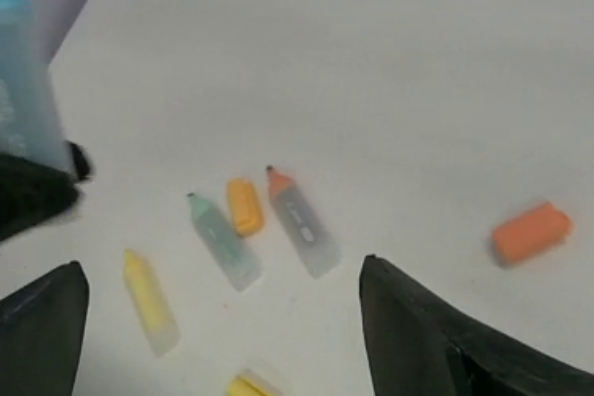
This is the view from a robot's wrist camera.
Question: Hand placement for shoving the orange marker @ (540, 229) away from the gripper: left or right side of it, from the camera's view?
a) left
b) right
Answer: a) left

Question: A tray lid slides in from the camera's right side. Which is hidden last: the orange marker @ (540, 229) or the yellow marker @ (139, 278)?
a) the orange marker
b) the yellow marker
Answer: b) the yellow marker

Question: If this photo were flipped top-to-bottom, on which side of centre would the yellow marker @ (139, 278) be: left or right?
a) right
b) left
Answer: b) left

